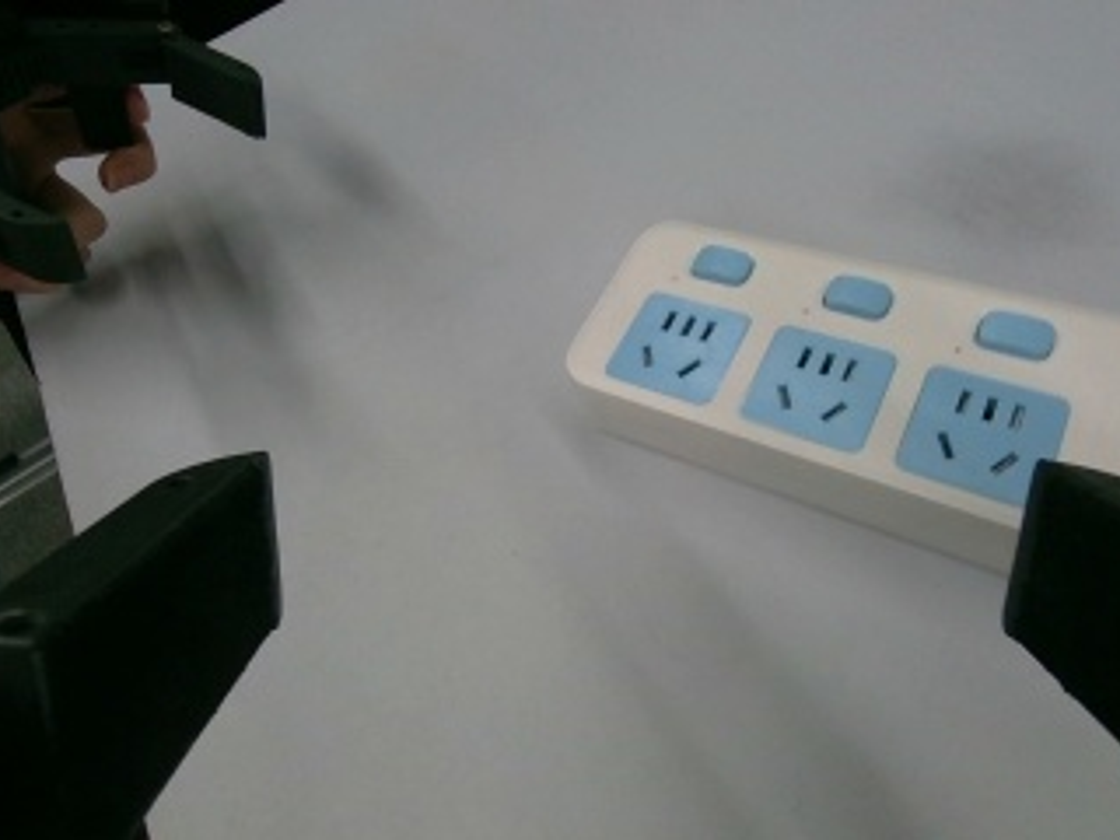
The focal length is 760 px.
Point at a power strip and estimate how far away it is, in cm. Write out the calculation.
Position in the image: (876, 386)
Edge pixels: (873, 523), (928, 273)
Size in the image = sqrt((928 - 873)**2 + (523 - 273)**2) = 256 px
Physical size ~ 7.2 cm
Distance = focal length * physical size / size in the image = 760 * 7.2 / 256 = 21.4 cm
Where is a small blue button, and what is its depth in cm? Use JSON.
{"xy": [1013, 334], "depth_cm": 19.4}
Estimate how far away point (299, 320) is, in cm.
31.7
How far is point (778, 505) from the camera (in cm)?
22.0
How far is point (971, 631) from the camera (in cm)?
18.9
